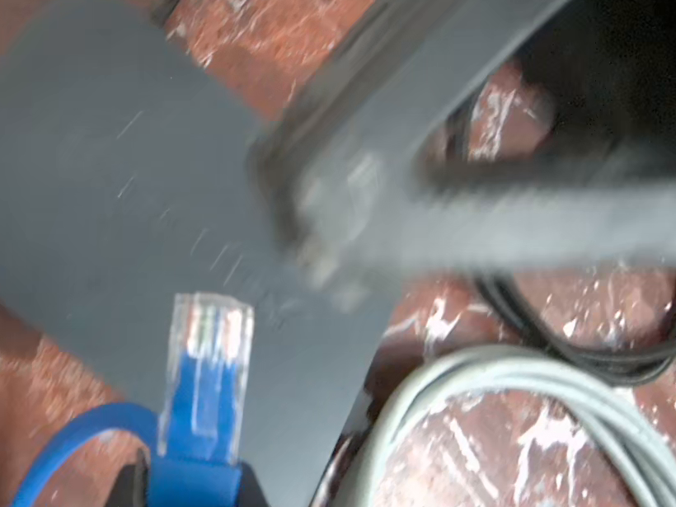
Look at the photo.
Give me the range from the camera to the dark flat switch seen at (84, 165). 6.4 inches
How far off is the plug seen at (208, 363) from whoever took this picture? 3.4 inches
Estimate the distance that separates the dark flat switch seen at (84, 165) and the point at (194, 464). 4.4 inches
